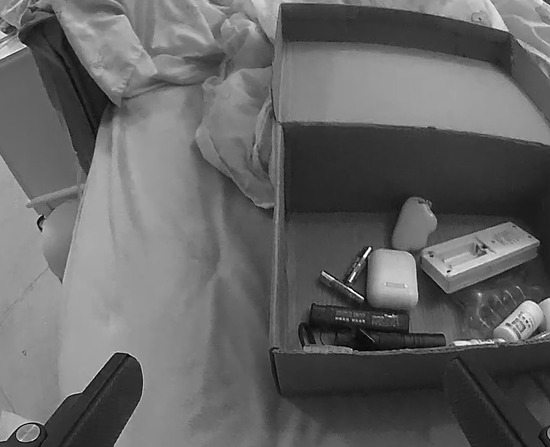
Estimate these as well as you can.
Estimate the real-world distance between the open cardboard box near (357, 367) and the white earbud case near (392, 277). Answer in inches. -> About 4.3 in
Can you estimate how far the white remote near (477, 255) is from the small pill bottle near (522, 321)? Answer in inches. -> About 2.8 in
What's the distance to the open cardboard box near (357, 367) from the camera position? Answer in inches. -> About 7.4 in
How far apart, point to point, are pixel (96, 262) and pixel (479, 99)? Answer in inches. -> About 16.2 in
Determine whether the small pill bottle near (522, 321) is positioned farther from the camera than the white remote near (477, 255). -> No
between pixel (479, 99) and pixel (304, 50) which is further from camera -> Pixel (304, 50)
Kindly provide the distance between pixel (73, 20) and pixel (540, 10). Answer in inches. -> About 28.2 in
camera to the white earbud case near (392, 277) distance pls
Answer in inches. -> About 10.9 in
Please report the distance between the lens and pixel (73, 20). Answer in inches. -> About 14.5 in
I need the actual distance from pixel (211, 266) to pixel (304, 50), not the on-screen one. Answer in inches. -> About 9.7 in
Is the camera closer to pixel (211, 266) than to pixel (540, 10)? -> Yes
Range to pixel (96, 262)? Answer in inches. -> About 12.9 in
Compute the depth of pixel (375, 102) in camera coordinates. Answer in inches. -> About 11.5 in
